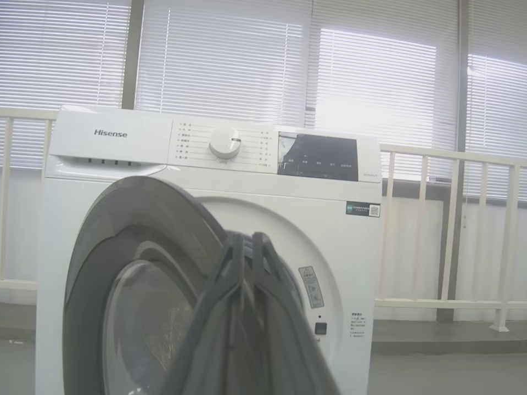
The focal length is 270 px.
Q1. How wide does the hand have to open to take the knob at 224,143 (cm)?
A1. 5.3cm

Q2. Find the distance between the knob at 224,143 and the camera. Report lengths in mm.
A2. 468mm

